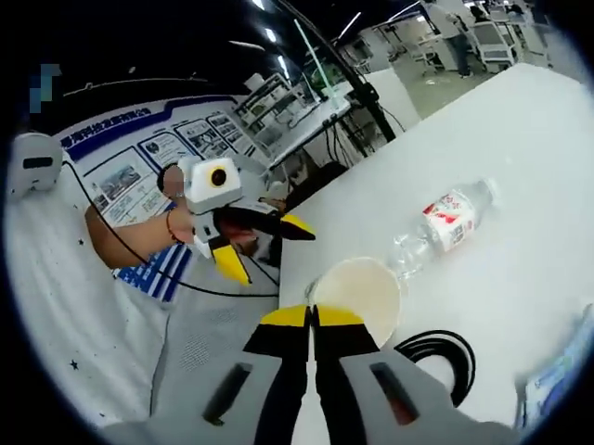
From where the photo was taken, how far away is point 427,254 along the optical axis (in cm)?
19.2

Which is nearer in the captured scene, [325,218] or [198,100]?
[325,218]

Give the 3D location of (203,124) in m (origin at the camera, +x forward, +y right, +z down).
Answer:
(2.701, -1.742, -1.515)

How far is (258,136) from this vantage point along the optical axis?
381.4 centimetres

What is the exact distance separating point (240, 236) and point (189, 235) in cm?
9.7

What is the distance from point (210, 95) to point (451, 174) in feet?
15.089

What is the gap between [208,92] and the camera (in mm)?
3180

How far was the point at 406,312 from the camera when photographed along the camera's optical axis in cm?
18.6

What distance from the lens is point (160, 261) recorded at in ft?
4.102

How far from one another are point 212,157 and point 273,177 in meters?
1.248

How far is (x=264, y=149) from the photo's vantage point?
3.919 metres

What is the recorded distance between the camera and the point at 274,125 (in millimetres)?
3721

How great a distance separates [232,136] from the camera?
330.4 centimetres

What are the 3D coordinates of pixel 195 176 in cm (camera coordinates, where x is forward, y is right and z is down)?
(21.5, -14.1, -4.8)

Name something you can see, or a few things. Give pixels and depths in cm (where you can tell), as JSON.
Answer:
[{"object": "cup", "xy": [357, 289], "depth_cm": 11.9}, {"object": "black cable", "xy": [444, 350]}, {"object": "blue-and-white packet", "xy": [557, 375]}]

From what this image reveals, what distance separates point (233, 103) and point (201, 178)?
503.9 cm

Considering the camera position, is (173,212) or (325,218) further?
(325,218)

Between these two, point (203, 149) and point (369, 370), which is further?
point (203, 149)
